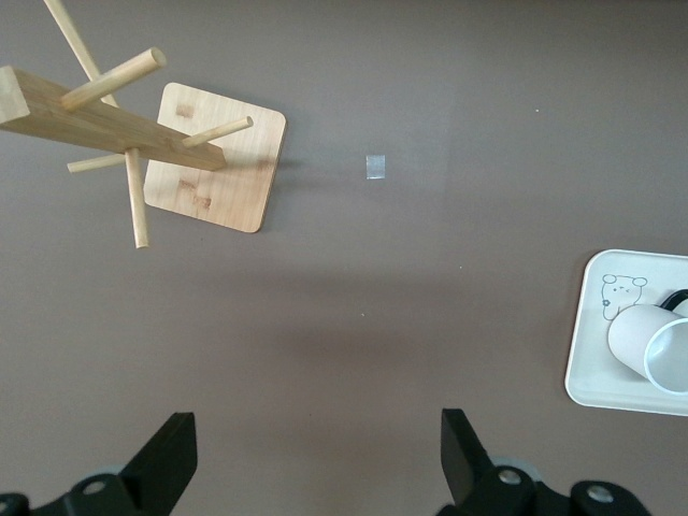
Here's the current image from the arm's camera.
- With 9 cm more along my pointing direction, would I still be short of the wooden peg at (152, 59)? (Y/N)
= N
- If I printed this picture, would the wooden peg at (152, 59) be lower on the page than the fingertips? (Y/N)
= N
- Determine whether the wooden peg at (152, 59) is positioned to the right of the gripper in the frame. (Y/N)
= N
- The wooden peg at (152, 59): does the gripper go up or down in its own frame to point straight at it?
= up
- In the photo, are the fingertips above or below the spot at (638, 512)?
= above
